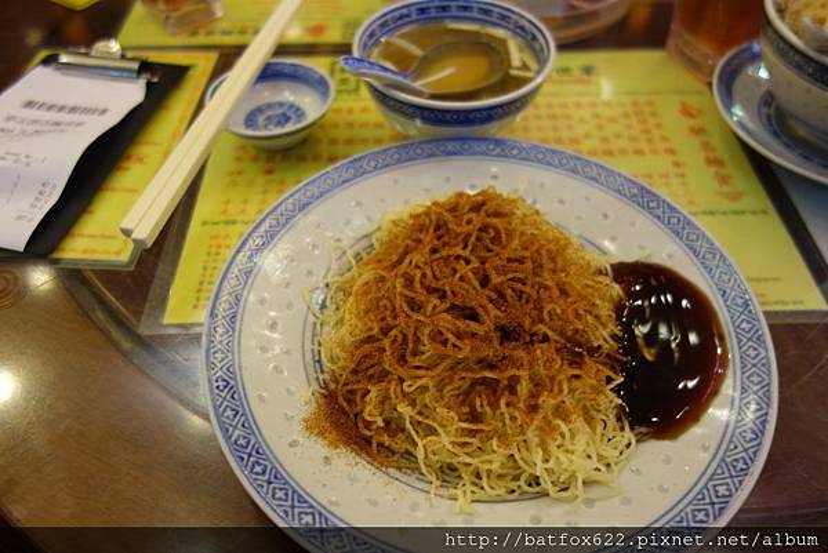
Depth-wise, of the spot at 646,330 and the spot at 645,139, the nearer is the spot at 646,330.
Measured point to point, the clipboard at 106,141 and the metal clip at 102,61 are 73 millimetres apart.
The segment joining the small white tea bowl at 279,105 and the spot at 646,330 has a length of 264 millimetres.
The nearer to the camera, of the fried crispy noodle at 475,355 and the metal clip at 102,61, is the fried crispy noodle.
